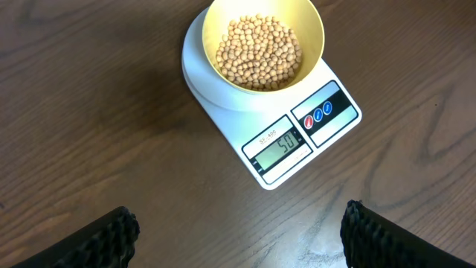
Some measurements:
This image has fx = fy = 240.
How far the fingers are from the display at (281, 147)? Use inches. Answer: 7.6 in
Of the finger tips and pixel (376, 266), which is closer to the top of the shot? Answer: The finger tips
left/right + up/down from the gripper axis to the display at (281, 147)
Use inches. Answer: 1.9 in to the right / 2.6 in down
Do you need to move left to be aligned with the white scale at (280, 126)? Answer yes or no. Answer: No
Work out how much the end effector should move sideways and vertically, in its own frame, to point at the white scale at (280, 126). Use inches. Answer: 1.9 in to the right / 1.8 in down
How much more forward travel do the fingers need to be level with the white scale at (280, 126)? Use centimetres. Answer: 18.8 cm
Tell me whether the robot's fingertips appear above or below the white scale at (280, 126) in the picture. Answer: Below
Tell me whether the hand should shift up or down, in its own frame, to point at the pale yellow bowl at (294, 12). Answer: Up
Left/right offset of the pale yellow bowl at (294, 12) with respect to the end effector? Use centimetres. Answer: 5.9 cm to the right
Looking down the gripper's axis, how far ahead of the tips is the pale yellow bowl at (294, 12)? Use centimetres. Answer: 21.8 cm
